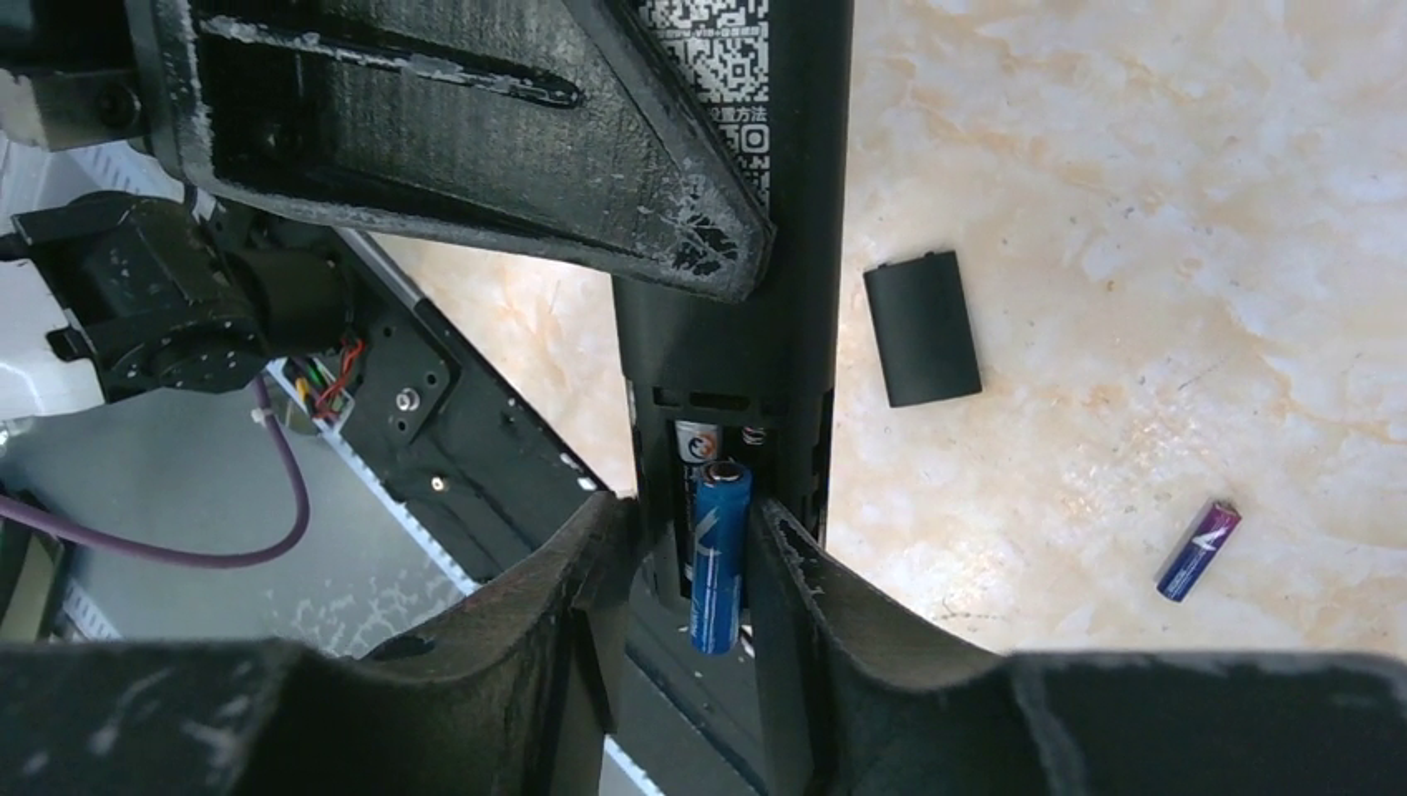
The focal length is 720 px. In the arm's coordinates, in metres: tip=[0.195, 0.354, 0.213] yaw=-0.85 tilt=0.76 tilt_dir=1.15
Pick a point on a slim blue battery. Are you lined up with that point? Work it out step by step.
Slim blue battery: pixel (725, 480)
Spot straight below the gripper: (684, 501)
Offset right in the image ≈ 0.011 m
Offset up in the image ≈ 0.009 m
Image right, in the arm's axes = (cos(yaw), sin(yaw)) = (cos(-0.85), sin(-0.85)) = (0.660, -0.751)
Image up, in the arm's axes = (-sin(yaw), cos(yaw)) = (0.751, 0.660)
Move = offset right × image right + offset up × image up = 0.011 × (0.660, -0.751) + 0.009 × (0.751, 0.660) = (0.014, -0.002) m
New position = tip + move = (0.195, 0.354) + (0.014, -0.002) = (0.209, 0.352) m
Distance to move = √(0.014² + (-0.002)²) = 0.014 m
Lined up (within 0.02 m)? 0.014 < 0.02, so yes
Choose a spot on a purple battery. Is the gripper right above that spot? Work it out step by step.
Purple battery: pixel (1208, 534)
Spot straight below the gripper: (684, 501)
Offset right in the image ≈ 0.145 m
Offset up in the image ≈ -0.056 m
Image right, in the arm's axes = (cos(yaw), sin(yaw)) = (cos(-0.85), sin(-0.85)) = (0.660, -0.751)
Image up, in the arm's axes = (-sin(yaw), cos(yaw)) = (0.751, 0.660)
Move = offset right × image right + offset up × image up = 0.145 × (0.660, -0.751) + (-0.056) × (0.751, 0.660) = (0.054, -0.146) m
New position = tip + move = (0.195, 0.354) + (0.054, -0.146) = (0.249, 0.208) m
Distance to move = √(0.054² + (-0.146)²) = 0.156 m
Lined up (within 0.02 m)? 0.156 ≥ 0.02, so no
